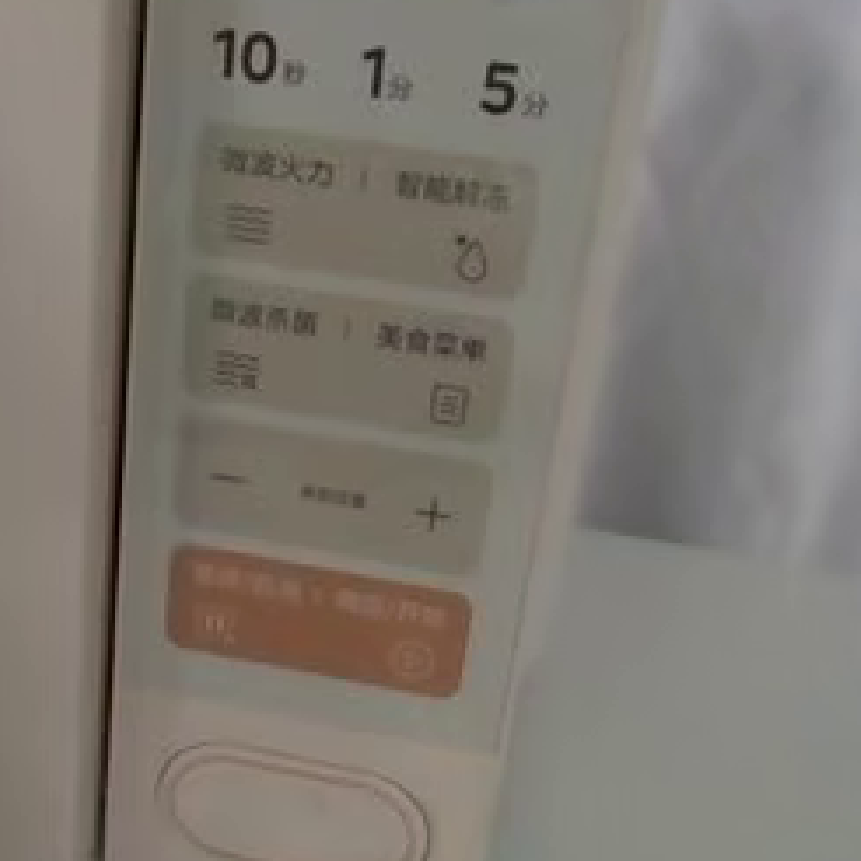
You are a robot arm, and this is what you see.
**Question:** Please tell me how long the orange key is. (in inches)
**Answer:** 2.3

